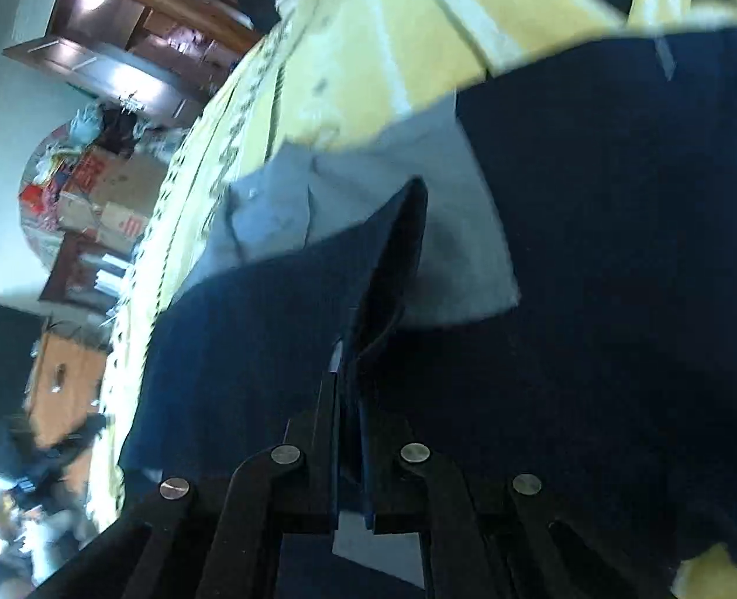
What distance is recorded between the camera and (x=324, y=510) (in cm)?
6.3

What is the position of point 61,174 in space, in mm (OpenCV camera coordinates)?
(-1766, -734, 1404)

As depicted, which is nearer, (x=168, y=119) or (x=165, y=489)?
(x=165, y=489)

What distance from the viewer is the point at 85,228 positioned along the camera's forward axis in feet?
4.938

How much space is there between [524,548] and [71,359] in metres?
1.762

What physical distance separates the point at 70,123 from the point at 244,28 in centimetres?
133.8

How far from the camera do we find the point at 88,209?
1431 millimetres

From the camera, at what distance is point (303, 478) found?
72 mm

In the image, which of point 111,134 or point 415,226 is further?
point 111,134

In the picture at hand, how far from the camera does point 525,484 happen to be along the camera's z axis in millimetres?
67

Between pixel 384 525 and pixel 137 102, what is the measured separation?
2.786 m

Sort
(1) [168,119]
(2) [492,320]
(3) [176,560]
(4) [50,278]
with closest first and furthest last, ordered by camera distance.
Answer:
(3) [176,560] → (2) [492,320] → (4) [50,278] → (1) [168,119]

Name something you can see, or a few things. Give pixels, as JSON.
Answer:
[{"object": "navy garment", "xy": [256, 324]}]

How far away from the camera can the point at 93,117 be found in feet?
5.255

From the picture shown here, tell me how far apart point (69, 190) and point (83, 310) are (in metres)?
0.675

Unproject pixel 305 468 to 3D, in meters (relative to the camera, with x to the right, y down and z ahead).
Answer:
(-0.014, 0.039, 0.074)

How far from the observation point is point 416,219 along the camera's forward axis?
15.0 centimetres

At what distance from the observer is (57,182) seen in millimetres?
1377
